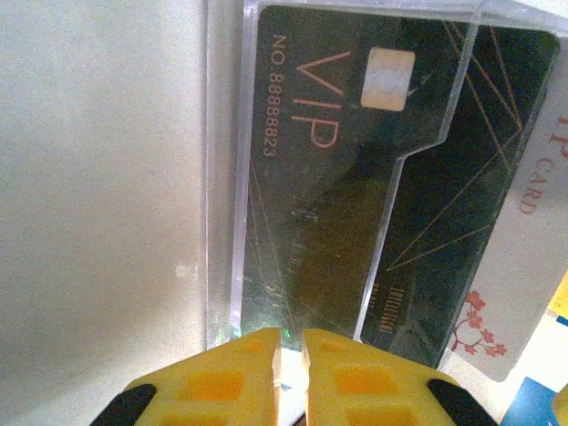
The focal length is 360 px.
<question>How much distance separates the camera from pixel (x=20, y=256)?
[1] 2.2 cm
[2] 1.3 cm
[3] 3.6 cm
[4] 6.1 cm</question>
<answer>4</answer>
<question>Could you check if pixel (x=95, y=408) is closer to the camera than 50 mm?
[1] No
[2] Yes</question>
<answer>1</answer>
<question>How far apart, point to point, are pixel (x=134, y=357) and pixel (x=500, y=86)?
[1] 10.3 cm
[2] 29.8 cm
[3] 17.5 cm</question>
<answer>1</answer>
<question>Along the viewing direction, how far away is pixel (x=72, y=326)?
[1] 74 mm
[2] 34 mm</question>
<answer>1</answer>
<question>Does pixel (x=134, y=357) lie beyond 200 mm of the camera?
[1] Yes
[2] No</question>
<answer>2</answer>
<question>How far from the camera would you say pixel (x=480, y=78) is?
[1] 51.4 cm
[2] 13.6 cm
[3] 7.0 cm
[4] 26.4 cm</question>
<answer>3</answer>
